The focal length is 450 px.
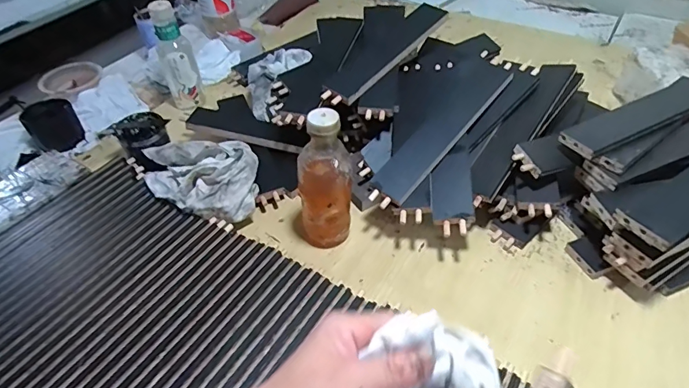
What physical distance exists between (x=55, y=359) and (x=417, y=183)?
1.547 feet

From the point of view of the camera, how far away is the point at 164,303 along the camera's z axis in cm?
52.6

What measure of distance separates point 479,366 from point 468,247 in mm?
390

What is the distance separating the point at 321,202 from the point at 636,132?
43.5 cm

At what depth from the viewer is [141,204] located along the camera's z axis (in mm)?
642

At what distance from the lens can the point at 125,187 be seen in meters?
0.672

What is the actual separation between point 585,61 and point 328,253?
754 millimetres

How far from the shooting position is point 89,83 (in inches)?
37.38

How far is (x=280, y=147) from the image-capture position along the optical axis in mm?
765

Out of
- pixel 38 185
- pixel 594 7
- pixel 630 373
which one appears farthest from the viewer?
pixel 594 7

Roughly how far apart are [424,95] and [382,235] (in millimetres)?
240

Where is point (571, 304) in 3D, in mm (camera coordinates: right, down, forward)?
(291, 142, 575)

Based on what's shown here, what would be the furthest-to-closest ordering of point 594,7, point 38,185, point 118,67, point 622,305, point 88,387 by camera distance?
point 594,7 > point 118,67 > point 38,185 > point 622,305 > point 88,387

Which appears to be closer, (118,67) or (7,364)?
(7,364)

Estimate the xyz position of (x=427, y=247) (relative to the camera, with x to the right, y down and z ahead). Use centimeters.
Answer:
(12.0, 7.8, 64.8)

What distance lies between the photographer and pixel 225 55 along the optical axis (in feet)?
3.246

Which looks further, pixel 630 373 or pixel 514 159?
pixel 514 159

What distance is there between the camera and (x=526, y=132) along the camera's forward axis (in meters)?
0.661

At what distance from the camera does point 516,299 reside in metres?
0.582

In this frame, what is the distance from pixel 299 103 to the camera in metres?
0.726

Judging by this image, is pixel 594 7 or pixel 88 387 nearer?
pixel 88 387

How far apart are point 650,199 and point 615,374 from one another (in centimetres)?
21.6

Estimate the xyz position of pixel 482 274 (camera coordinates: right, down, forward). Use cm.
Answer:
(18.9, 11.0, 61.2)
